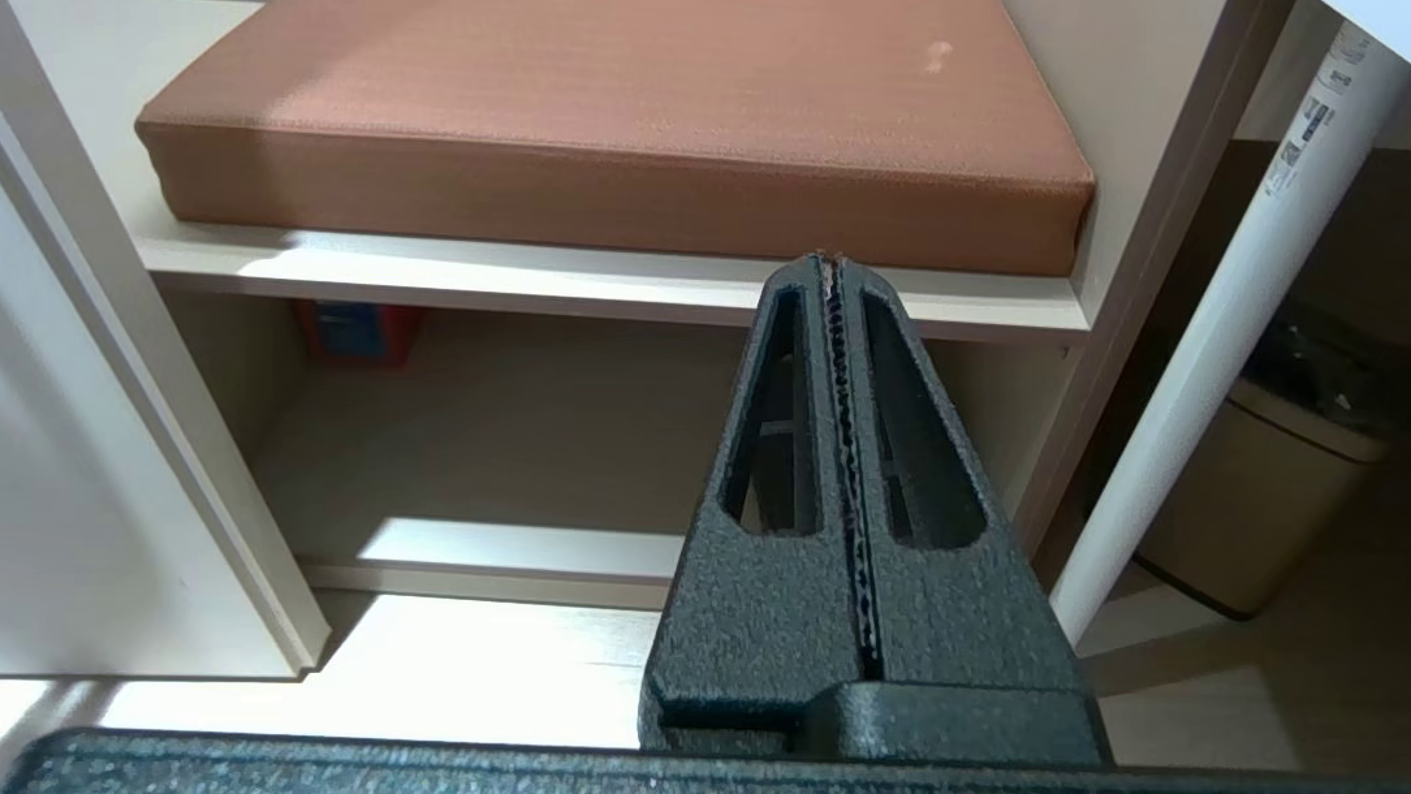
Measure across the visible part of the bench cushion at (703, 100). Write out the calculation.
True span ≈ 67.0 cm
Opposite edges: (186, 68), (1067, 124)
Span in pixels = √((1067 − 186)² + (124 − 68)²) = 883 px
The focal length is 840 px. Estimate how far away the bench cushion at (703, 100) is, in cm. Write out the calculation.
Depth = focal length × true span / span in pixels = 840 × 67.0 / 883 = 63.7 cm
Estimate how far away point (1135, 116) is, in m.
0.547
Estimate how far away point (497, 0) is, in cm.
75.0
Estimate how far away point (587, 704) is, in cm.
80.1
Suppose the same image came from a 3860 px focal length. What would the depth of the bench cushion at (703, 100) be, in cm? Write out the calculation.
Depth = focal length × true span / span in pixels = 3860 × 67.0 / 883 = 292.9 cm
